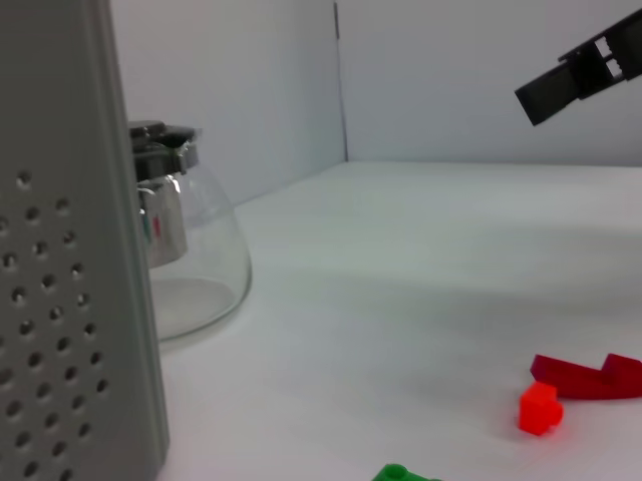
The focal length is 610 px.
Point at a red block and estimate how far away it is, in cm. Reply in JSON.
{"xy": [540, 410], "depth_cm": 24.9}
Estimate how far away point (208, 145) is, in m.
0.616
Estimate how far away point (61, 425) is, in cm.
18.6
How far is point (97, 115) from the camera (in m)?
0.188
